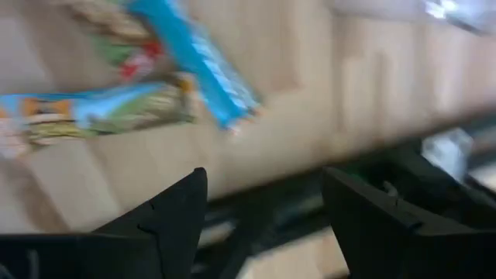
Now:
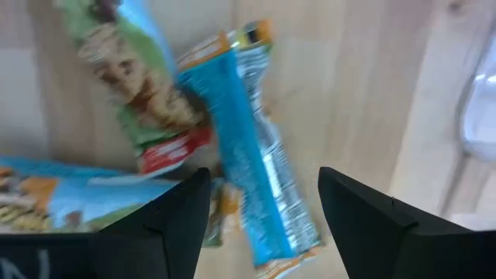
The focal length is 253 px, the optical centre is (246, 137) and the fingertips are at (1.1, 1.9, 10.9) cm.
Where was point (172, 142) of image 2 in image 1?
[138, 54]
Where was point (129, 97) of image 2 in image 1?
[99, 26]
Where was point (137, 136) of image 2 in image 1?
[113, 55]
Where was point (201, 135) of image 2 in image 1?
[155, 45]
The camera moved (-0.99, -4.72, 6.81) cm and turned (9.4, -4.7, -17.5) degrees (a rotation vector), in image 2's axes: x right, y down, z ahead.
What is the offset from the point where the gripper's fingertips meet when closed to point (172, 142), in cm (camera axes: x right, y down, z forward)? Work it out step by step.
In image 1: (138, 54)
Lens distortion: small
With the camera's turn undone = (138, 54) rotated by (-9.4, 4.7, 17.5) degrees = (187, 76)
Parallax in y = 76 − 142 = -66 px
Pixels from centre = 76 − 137 = -61 px
Depth = (focal length × move down − pixels from centre × move ahead) ÷ parallax = (253 × (-4.72) − (-61) × 6.81) ÷ (-66) = (-1194.16 − (-415.41)) ÷ (-66) = -778.75 ÷ (-66) = 11.8 cm
Right of the camera = (x − centre x) × depth ÷ focal length = (172 − 246) × 11.8 ÷ 253 = -3.5 cm
Down from the camera = (y − centre y) × depth ÷ focal length = (142 − 137) × 11.8 ÷ 253 = 0.2 cm
From the fingertips = (right, down, depth) − fingertips = (-3.5, 0.2, 11.8) − (1.1, 1.9, 10.9) = (-4.6, -1.7, 0.9) cm
Between the fingers? maybe
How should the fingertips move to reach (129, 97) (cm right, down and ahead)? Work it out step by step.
In image 1: (99, 26)
Lens distortion: small
With the camera's turn undone = (99, 26) rotated by (-9.4, 4.7, 17.5) degrees = (163, 44)
Parallax in y = 44 − 97 = -53 px
Pixels from centre = 44 − 137 = -93 px
Depth = (focal length × move down − pixels from centre × move ahead) ÷ parallax = (253 × (-4.72) − (-93) × 6.81) ÷ (-53) = (-1194.16 − (-633.33)) ÷ (-53) = -560.83 ÷ (-53) = 10.6 cm
Right of the camera = (x − centre x) × depth ÷ focal length = (129 − 246) × 10.6 ÷ 253 = -4.9 cm
Down from the camera = (y − centre y) × depth ÷ focal length = (97 − 137) × 10.6 ÷ 253 = -1.7 cm
From the fingertips = (right, down, depth) − fingertips = (-4.9, -1.7, 10.6) − (1.1, 1.9, 10.9) = (-6.0, -3.6, -0.3) cm
Between the fingers? no
